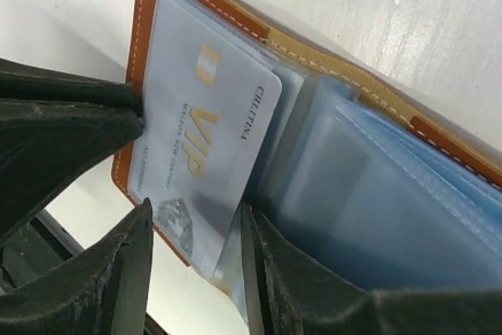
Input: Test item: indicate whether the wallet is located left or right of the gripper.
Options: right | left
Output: right
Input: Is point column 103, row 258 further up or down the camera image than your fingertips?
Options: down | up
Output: down
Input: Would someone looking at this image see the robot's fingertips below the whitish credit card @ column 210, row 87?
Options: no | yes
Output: yes
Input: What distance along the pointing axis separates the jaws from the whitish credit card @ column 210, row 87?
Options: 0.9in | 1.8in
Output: 0.9in
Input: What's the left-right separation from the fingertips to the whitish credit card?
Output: 0.2in to the right.
